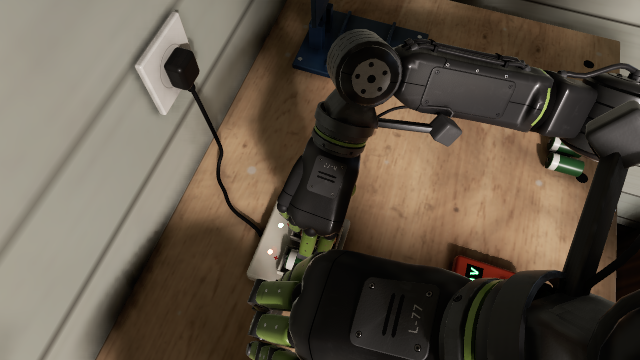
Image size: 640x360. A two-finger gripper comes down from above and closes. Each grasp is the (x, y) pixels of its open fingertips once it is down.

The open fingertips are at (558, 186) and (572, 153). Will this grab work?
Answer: No

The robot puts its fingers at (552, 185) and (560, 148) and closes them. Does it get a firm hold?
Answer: No

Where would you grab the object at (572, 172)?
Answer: [[539, 157], [583, 178]]

